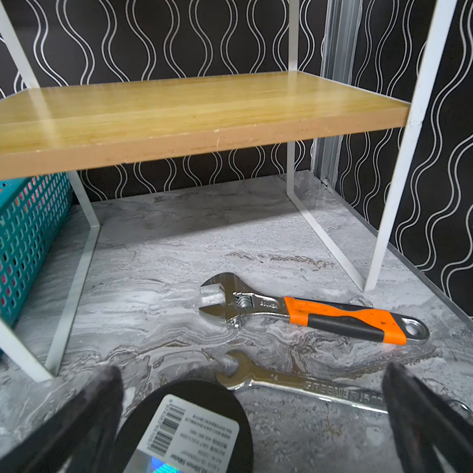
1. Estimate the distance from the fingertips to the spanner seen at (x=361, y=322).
16.0cm
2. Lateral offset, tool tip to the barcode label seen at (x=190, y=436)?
left 3.6cm
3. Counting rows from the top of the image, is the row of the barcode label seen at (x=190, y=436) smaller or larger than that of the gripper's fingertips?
larger
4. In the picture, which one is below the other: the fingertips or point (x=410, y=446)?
point (x=410, y=446)
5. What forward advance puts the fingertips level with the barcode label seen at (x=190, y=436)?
2.7cm
